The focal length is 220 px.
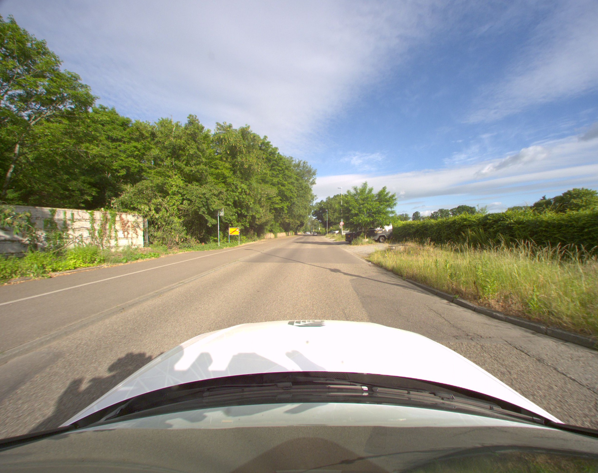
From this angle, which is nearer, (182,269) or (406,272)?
(406,272)

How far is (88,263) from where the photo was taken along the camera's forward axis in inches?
336

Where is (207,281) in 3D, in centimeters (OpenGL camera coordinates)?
(-294, -139, -685)

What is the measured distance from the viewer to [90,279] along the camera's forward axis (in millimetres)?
6681

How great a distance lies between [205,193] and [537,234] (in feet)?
59.4

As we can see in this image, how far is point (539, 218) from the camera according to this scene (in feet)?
32.0

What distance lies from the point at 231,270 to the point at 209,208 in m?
9.83

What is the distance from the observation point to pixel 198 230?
64.4 feet

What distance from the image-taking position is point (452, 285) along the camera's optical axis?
5302 mm

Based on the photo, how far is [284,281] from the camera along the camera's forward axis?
22.2 ft

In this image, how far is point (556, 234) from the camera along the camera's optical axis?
877 cm

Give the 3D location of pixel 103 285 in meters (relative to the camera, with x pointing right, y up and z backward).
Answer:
(-5.32, -1.32, -5.95)

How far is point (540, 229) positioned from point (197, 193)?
734 inches

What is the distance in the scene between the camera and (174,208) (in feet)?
56.8

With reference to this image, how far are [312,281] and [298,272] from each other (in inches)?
53.8

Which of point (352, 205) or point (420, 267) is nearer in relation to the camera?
point (420, 267)

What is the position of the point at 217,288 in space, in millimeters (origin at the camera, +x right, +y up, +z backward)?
(-2271, -1412, -5965)

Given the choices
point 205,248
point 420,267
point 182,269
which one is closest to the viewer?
point 420,267

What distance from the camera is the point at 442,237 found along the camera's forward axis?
53.5 ft

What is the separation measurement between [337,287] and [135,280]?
5866 mm

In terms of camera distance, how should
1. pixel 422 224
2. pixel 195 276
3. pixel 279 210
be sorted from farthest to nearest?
pixel 279 210, pixel 422 224, pixel 195 276

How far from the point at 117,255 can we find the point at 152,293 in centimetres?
622
